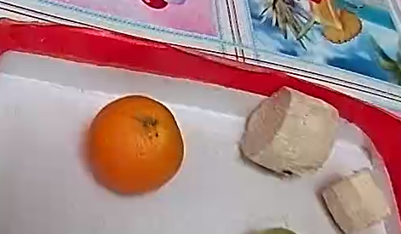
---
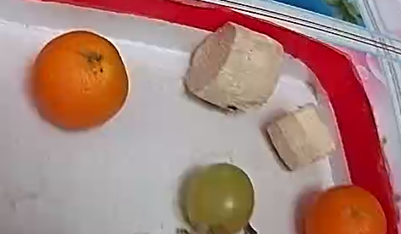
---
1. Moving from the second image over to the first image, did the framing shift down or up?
up
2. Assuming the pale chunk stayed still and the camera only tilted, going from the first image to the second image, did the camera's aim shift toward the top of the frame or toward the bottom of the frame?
toward the bottom of the frame
